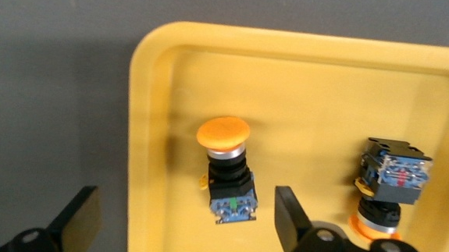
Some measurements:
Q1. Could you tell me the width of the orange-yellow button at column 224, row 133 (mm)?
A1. My estimate is 38 mm.

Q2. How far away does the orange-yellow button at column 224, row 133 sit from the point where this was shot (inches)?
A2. 8.5 in.

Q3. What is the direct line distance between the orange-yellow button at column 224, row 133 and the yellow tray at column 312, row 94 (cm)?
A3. Straight line: 7.6 cm.

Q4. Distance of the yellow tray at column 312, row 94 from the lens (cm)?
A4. I'd estimate 23.1 cm.

